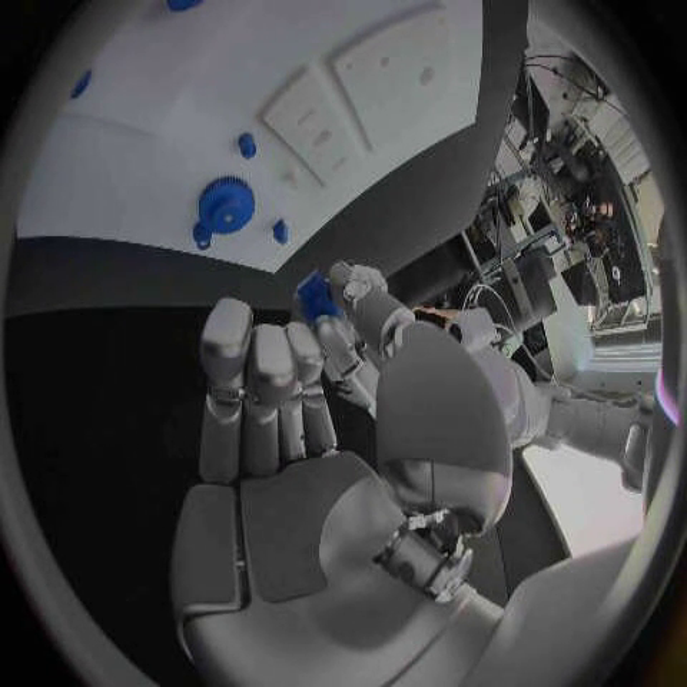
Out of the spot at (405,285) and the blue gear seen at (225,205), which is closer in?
Closer: the blue gear seen at (225,205)

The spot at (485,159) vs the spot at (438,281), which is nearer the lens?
Closer: the spot at (485,159)

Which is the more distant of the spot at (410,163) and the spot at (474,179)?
The spot at (474,179) is further.

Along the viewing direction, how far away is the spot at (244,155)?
Somewhere near 0.122 metres.

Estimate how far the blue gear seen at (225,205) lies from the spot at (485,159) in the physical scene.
Roughly 0.431 metres.

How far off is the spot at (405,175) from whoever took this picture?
Roughly 0.247 metres from the viewpoint.

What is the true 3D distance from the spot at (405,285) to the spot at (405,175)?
My estimate is 1.262 metres.

